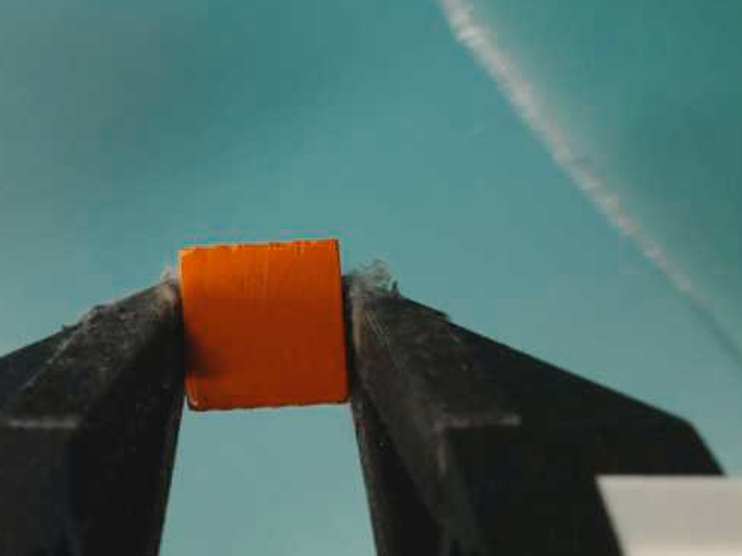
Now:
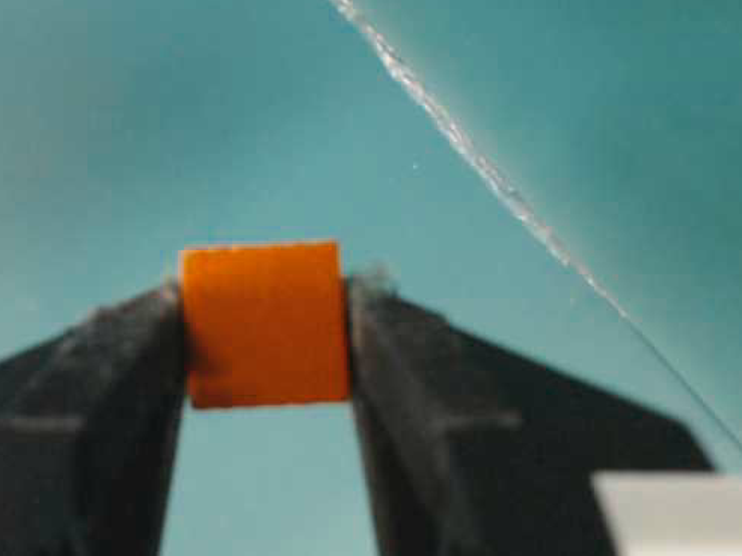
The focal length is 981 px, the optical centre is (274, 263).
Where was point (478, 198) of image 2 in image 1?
[541, 162]
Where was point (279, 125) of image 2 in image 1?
[343, 82]
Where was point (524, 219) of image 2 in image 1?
[587, 185]
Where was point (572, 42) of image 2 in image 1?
[645, 8]
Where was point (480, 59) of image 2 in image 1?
[551, 21]
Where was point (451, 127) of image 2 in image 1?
[517, 90]
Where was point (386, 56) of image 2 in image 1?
[454, 16]
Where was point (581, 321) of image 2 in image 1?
[641, 290]
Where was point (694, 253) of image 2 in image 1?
out of view
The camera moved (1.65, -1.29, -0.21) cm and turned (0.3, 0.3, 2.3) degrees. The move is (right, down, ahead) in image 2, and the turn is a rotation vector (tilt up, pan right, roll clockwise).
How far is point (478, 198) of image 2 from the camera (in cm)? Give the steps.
Match in image 1: (541, 162)
Lens distortion: small
Corrected for the turn = (541, 162) rotated by (-0.3, -0.3, -2.3) degrees = (531, 157)
Shift in x = 531 - 478 = 53 px
Pixels from centre = 531 - 274 = 257 px
Depth = (focal length * move right - pixels from centre * move ahead) / shift = (981 * 1.65 - 257 * (-0.21)) / 53 = (1618.65 - (-53.97)) / 53 = 1672.62 / 53 = 31.6 cm
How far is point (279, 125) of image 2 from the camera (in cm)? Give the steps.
Match in image 1: (343, 82)
Lens distortion: small
Corrected for the turn = (343, 82) rotated by (-0.3, -0.3, -2.3) degrees = (331, 85)
Shift in x = 331 - 279 = 52 px
Pixels from centre = 331 - 274 = 57 px
Depth = (focal length * move right - pixels from centre * move ahead) / shift = (981 * 1.65 - 57 * (-0.21)) / 52 = (1618.65 - (-11.97)) / 52 = 1630.62 / 52 = 31.4 cm
